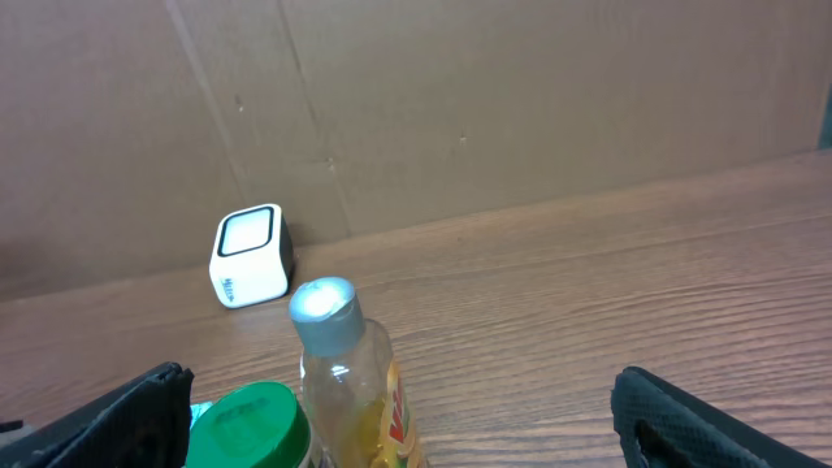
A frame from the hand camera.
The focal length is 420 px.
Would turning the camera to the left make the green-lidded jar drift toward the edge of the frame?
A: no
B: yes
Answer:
A: no
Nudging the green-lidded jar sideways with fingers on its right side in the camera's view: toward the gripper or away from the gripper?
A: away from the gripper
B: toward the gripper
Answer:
A: away from the gripper
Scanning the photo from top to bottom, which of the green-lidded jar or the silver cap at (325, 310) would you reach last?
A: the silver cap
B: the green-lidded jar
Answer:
B: the green-lidded jar
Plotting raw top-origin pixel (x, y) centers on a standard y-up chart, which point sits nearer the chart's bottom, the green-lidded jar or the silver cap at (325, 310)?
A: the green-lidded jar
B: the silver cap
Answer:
B: the silver cap
